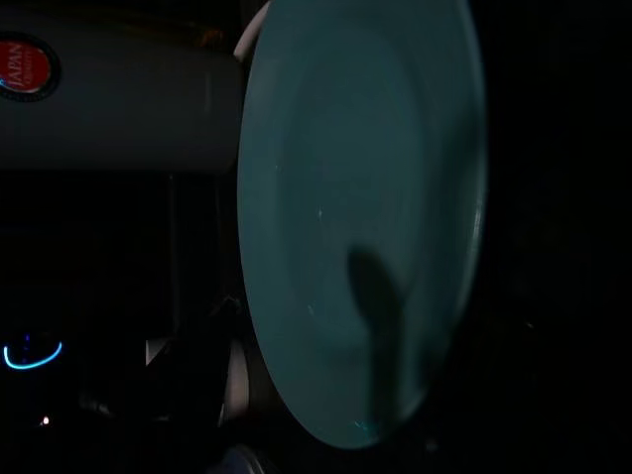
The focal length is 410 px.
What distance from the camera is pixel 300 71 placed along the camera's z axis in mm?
213

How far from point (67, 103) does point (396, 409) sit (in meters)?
0.34

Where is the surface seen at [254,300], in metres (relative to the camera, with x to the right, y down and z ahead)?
(-0.037, 0.039, 0.246)

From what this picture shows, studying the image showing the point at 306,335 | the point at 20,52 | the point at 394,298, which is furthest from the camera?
the point at 20,52

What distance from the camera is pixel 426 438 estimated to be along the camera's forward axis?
161mm

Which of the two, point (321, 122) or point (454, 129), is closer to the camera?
point (454, 129)

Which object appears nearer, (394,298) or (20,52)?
(394,298)

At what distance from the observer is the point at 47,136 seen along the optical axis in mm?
335

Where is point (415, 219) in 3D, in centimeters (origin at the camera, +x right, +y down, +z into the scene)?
(3.8, -0.7, 15.6)

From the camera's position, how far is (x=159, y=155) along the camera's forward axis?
0.39m

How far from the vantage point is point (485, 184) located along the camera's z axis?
4.46 inches

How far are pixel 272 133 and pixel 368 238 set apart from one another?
116 millimetres

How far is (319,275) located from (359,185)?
5.7cm

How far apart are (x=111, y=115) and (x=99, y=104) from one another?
0.040ft

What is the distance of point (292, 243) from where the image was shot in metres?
0.24

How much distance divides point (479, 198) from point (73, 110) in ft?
1.12

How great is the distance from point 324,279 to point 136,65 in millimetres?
273

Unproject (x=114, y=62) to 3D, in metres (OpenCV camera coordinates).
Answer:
(-0.170, -0.147, 0.340)

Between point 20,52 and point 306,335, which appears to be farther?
point 20,52

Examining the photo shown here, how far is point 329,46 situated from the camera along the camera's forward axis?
18.7 cm

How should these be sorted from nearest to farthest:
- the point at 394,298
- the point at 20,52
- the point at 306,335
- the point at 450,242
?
the point at 450,242 < the point at 394,298 < the point at 306,335 < the point at 20,52

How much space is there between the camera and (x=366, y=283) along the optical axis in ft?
0.59

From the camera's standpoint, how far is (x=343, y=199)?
0.19 m
